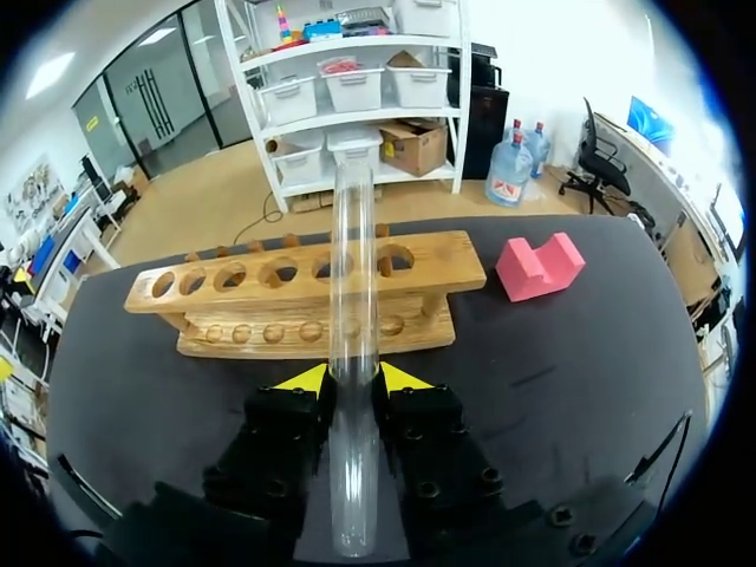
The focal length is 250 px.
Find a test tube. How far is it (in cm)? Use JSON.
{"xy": [352, 440], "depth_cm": 8.3}
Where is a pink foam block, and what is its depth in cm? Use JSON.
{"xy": [552, 266], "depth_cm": 18.5}
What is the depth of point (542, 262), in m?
0.194
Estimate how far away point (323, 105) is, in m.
1.133
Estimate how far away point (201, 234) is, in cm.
159.5
